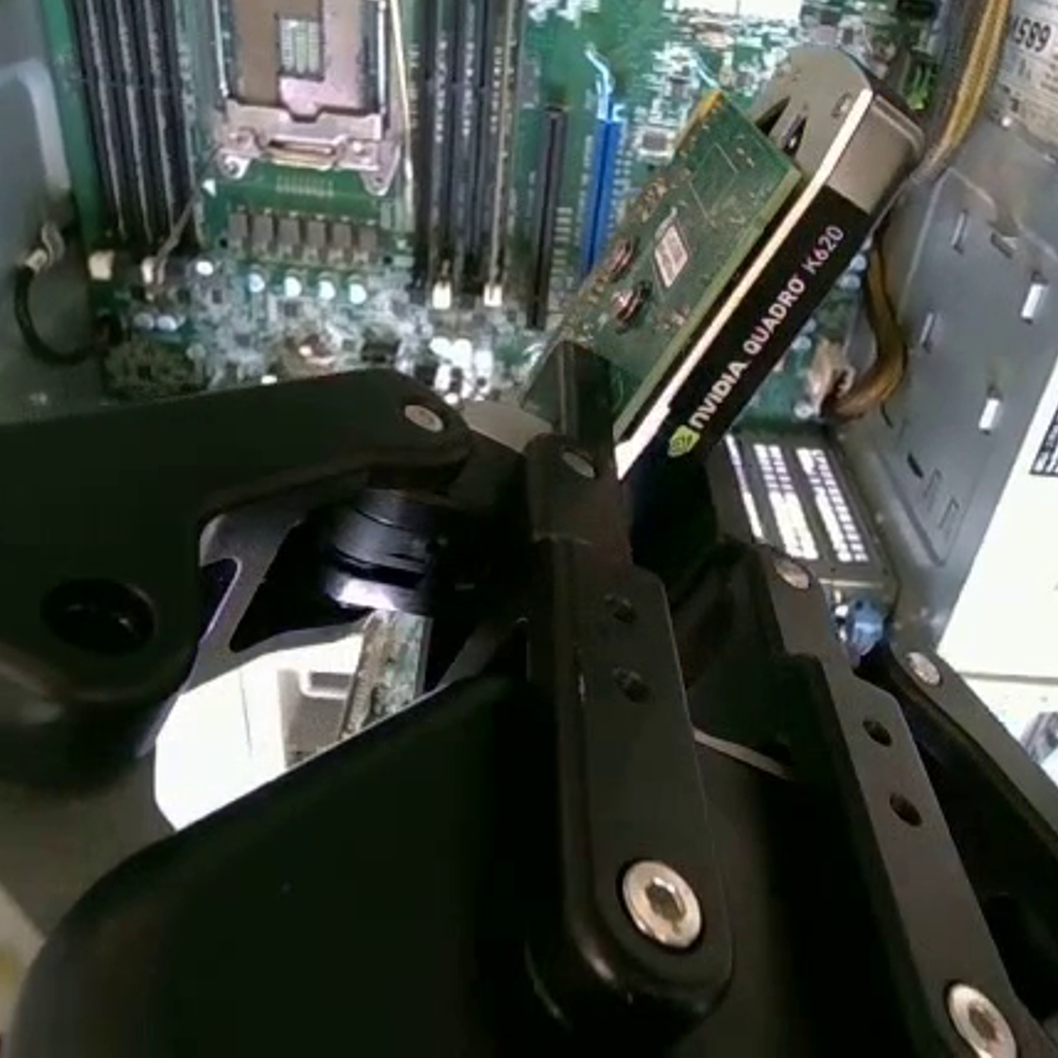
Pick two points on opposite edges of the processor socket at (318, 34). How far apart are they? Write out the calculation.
Actual size ~ 7.0 cm
Opposite edges: (209, 40), (399, 30)
Apparent size = sqrt((399 - 209)**2 + (40 - 30)**2) = 190 px
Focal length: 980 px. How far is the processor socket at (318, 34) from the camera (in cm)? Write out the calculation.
Distance from the camera = focal length * actual size / apparent size = 980 * 7.0 / 190 = 36.1 cm
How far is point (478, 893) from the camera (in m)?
0.07
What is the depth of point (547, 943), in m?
0.06
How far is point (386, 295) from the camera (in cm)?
41.0
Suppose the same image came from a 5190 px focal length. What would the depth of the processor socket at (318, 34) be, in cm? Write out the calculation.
Distance from the camera = focal length * actual size / apparent size = 5190 * 7.0 / 190 = 191.2 cm
